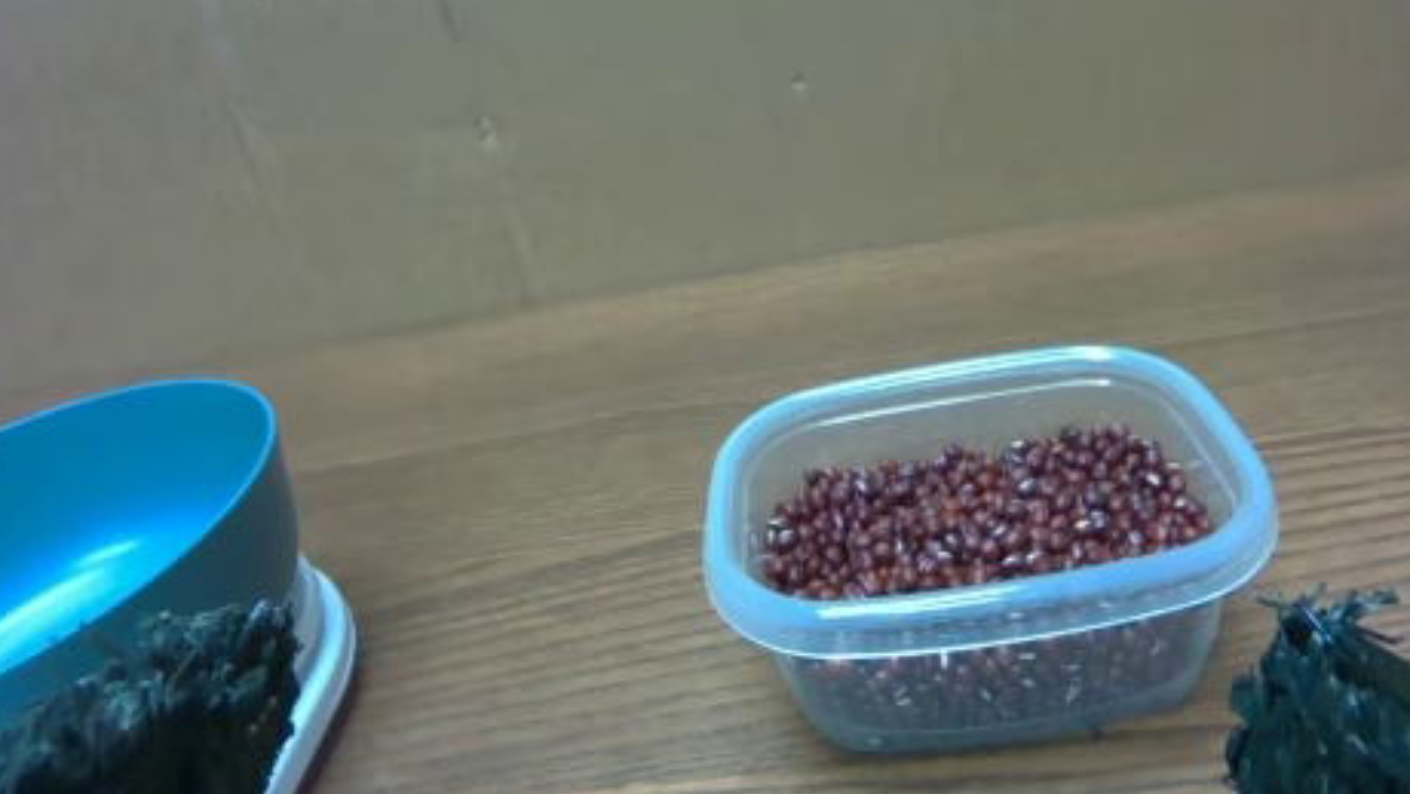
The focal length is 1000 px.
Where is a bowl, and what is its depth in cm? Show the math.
Location: (1031, 657)
Endpoints: (712, 598), (1274, 504)
Size in the image = √((1274 - 712)² + (598 - 504)²) = 570 px
True size ≈ 15.2 cm
Depth = focal length · true size / size in the image = 1000 · 15.2 / 570 = 26.7 cm
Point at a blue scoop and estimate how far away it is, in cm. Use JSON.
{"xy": [99, 516], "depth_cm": 38.3}
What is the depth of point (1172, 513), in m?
0.300
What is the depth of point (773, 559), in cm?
31.9
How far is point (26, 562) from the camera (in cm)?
36.9
